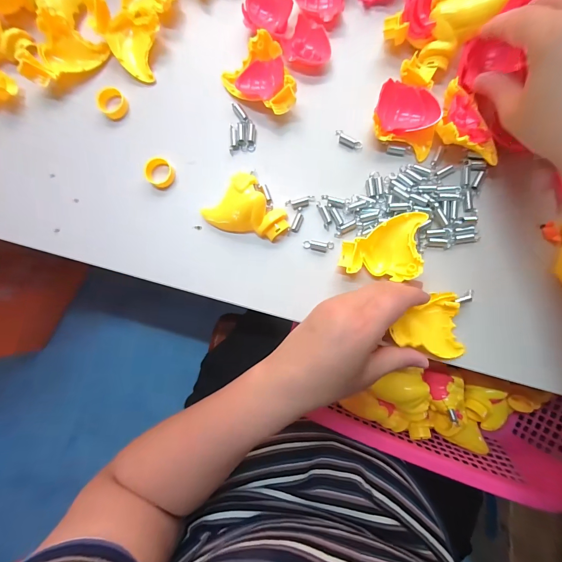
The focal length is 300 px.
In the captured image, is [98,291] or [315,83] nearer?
[315,83]

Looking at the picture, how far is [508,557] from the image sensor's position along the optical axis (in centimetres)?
72.4

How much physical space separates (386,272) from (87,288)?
3.502 feet

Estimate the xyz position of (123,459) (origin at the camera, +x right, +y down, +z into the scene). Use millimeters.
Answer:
(-152, 173, 297)

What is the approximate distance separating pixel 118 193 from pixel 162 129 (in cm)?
7.7

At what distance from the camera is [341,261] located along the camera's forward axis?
27.8cm

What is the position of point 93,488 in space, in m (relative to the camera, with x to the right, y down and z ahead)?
(-0.172, 0.191, 0.282)

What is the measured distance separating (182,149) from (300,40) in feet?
0.493

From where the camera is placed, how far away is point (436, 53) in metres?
0.266

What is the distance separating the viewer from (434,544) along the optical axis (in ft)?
1.065

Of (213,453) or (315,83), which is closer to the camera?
(213,453)

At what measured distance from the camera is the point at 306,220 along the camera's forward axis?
287 mm

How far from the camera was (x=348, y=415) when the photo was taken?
35.9 cm

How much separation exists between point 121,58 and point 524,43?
1.090 ft

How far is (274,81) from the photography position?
0.286m

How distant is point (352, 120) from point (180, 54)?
181 millimetres

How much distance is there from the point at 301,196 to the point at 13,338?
106.6 centimetres

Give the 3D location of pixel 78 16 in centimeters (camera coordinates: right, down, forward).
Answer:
(-19.9, -26.1, 30.4)

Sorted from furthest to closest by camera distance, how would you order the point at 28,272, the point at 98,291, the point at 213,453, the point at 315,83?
the point at 98,291 → the point at 28,272 → the point at 315,83 → the point at 213,453

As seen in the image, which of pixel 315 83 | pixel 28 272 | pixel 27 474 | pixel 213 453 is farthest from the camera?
pixel 27 474

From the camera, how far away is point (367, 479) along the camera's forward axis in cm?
33.3

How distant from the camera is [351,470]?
32.9cm

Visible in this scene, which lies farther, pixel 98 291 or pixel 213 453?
pixel 98 291
